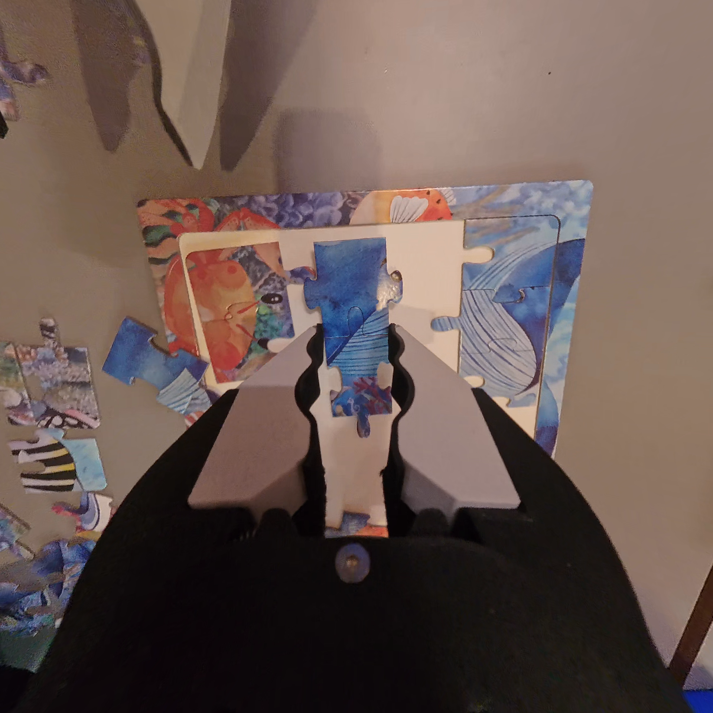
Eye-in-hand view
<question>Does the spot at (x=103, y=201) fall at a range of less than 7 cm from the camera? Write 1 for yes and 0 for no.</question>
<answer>0</answer>
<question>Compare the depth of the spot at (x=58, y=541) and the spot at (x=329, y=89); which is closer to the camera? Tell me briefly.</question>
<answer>Looks like the spot at (x=329, y=89).</answer>
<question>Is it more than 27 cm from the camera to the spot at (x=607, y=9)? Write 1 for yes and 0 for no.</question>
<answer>0</answer>
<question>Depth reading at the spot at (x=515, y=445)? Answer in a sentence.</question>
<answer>The spot at (x=515, y=445) sits about 7.5 cm away.</answer>
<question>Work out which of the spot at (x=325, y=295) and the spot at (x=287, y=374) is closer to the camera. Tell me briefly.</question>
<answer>The spot at (x=287, y=374), by the look of it.</answer>
